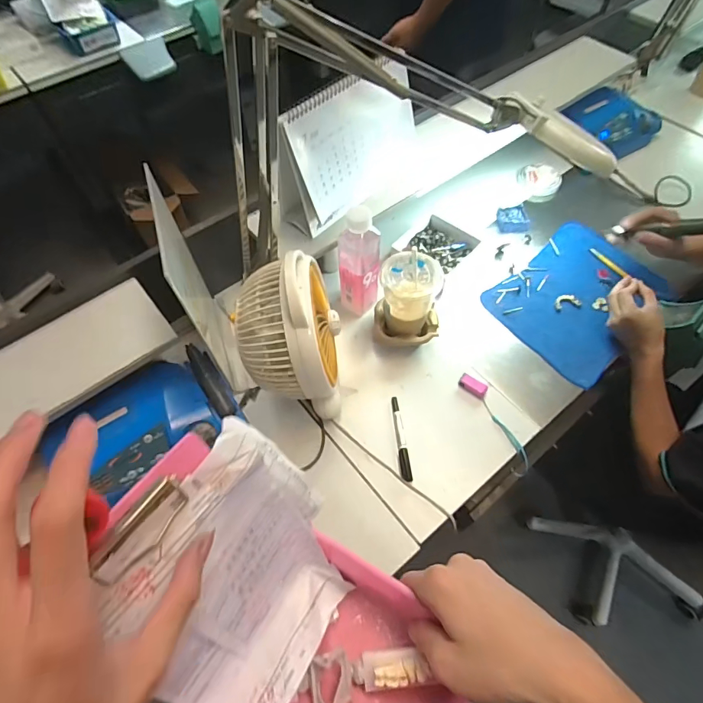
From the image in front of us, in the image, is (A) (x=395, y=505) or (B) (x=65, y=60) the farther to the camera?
(B) (x=65, y=60)

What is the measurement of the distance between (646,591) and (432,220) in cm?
135.7

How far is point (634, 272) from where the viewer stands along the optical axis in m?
0.876

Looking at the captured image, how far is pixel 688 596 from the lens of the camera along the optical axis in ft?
4.128

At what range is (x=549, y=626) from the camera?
0.289 m

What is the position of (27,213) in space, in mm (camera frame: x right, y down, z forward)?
(-1263, -538, 1711)

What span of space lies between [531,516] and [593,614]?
0.954 feet

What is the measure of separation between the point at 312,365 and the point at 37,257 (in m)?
1.845

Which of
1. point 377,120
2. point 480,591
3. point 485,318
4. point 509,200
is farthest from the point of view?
point 509,200

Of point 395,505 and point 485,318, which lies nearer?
point 395,505

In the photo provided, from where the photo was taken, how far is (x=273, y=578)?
359 millimetres

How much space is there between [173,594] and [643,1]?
165.9cm

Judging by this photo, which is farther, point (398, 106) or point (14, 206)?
point (14, 206)

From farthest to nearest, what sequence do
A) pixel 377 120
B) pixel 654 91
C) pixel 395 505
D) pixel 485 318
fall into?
pixel 654 91, pixel 485 318, pixel 377 120, pixel 395 505

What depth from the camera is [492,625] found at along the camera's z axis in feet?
0.937

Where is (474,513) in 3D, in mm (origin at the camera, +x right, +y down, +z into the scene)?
(208, 276, 744)

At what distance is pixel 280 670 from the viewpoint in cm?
33.7

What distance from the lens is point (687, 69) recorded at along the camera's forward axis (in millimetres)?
1277

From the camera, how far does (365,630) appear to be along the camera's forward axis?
1.251 ft

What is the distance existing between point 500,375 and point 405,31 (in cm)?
100.8

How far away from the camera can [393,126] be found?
752 millimetres

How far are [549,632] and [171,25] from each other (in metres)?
1.971

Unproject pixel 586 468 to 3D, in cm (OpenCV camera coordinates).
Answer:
(53.9, 26.9, 100.6)
